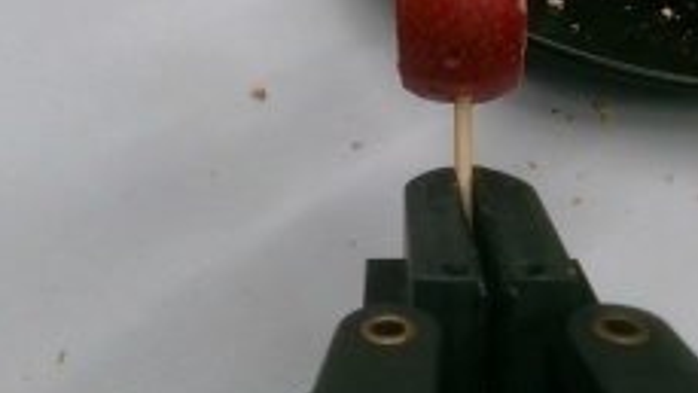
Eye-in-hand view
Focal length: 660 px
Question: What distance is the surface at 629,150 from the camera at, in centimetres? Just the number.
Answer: 17.7

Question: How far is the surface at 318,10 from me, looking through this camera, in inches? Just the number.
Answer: 8.2

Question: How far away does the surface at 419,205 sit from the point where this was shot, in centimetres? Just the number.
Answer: 9.6

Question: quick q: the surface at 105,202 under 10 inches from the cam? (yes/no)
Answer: yes

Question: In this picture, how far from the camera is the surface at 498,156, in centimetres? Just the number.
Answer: 17.5

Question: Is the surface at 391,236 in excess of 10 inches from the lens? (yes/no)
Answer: no

